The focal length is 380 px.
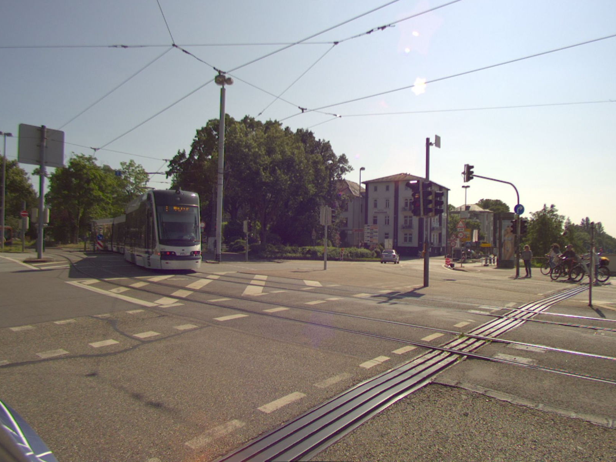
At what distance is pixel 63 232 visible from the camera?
220ft

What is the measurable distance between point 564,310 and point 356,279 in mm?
8236

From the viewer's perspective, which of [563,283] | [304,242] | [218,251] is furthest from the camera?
[304,242]

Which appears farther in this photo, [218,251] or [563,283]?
[218,251]

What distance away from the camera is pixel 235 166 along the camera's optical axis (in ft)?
128

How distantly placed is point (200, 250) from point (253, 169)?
1964cm

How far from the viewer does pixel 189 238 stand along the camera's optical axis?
53.7 feet

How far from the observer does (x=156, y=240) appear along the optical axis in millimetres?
16257

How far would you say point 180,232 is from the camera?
17292 millimetres

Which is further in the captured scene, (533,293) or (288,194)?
(288,194)

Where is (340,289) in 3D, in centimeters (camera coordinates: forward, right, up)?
(1198, 103, -178)

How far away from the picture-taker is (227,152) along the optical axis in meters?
37.7

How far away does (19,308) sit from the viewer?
849 centimetres

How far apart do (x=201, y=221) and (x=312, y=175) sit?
20617mm

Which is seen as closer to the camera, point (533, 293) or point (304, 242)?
point (533, 293)

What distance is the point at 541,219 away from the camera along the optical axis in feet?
149

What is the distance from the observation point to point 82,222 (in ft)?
225

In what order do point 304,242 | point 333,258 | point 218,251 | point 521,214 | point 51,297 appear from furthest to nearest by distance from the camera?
point 304,242 → point 333,258 → point 218,251 → point 521,214 → point 51,297

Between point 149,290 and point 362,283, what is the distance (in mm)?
7033

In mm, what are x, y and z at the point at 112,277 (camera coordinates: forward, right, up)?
(16369, -8211, -1882)

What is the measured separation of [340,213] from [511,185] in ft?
131

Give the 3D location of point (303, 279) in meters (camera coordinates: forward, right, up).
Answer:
(15.35, -0.19, -1.87)

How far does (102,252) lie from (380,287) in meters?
31.8
